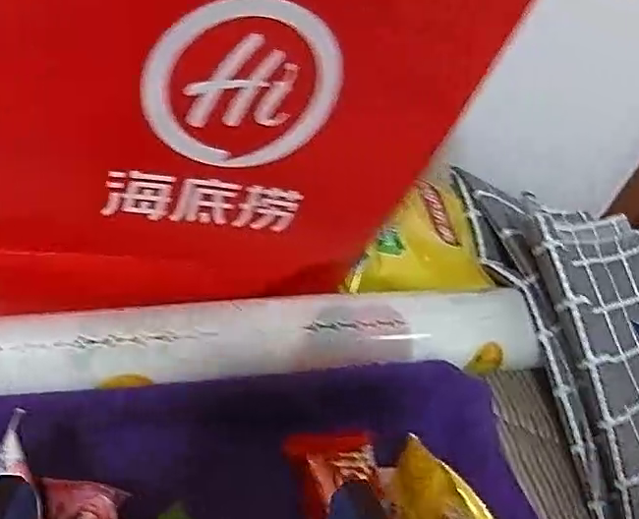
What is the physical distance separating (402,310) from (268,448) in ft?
0.387

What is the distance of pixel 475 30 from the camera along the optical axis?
0.254m

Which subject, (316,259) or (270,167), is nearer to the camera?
(270,167)

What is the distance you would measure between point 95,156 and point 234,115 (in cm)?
6.2

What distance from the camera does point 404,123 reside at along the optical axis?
0.942 feet

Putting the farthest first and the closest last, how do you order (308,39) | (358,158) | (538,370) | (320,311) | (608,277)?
(608,277) > (538,370) > (320,311) > (358,158) > (308,39)

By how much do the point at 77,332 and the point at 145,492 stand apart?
0.263 ft

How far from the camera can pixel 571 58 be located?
0.489 metres

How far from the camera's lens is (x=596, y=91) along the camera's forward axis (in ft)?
1.752

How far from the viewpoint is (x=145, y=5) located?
0.659ft

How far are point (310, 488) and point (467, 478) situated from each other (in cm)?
10.2

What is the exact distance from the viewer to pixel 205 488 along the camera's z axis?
267 mm

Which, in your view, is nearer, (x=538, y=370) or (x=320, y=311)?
(x=320, y=311)

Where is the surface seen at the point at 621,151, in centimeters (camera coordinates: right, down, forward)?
(34.7, -12.8, 62.0)

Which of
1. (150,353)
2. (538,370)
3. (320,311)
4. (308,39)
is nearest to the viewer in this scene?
(308,39)

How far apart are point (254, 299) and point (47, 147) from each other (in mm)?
154

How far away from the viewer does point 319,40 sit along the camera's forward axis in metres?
0.238

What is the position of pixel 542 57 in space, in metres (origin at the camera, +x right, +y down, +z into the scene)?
(0.197, -0.174, 0.476)

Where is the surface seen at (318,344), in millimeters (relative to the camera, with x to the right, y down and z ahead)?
(0, 44, 314)

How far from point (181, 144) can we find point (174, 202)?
0.109ft

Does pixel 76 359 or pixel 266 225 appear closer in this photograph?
pixel 76 359

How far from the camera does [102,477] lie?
0.247m

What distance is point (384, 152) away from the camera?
298 mm
